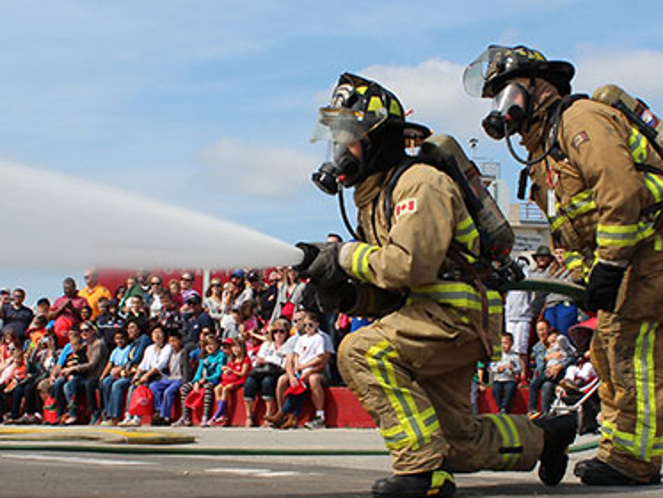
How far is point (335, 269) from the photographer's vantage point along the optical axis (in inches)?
232

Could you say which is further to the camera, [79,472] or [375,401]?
[79,472]

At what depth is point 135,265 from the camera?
8.75 meters

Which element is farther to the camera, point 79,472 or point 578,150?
point 79,472

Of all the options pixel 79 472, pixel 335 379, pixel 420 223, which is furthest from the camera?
pixel 335 379

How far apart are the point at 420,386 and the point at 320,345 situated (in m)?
10.0

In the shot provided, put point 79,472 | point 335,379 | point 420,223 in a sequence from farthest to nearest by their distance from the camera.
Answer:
point 335,379
point 79,472
point 420,223

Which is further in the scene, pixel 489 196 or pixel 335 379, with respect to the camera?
pixel 335 379

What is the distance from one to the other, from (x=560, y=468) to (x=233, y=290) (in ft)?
41.6

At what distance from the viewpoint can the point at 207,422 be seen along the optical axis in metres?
17.4

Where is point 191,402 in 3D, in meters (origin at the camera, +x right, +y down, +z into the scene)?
(-1.85, 2.03, 17.72)

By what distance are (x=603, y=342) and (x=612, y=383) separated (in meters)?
0.20

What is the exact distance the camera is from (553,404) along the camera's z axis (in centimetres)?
1387

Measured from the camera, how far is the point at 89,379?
1875 cm

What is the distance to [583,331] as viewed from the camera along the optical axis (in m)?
6.66

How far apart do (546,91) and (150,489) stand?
2.67 metres

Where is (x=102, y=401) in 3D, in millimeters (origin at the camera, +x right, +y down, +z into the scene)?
(-3185, 2113, 18709)

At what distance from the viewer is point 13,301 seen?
20489 mm

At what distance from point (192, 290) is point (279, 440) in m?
7.07

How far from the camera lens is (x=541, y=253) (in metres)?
14.1

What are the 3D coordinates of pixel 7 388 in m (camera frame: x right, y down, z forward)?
(-4.79, 2.07, 19.95)

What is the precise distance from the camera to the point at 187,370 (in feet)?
58.2

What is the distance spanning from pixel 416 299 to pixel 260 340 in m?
11.5
